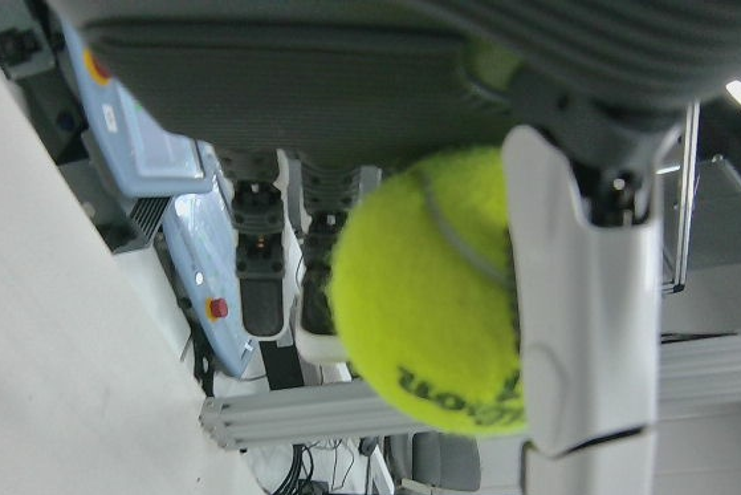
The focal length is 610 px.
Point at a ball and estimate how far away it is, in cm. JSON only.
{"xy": [422, 282], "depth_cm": 10.0}
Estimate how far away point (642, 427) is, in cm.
8.1
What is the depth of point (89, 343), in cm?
47.9
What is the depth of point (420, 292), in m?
0.10
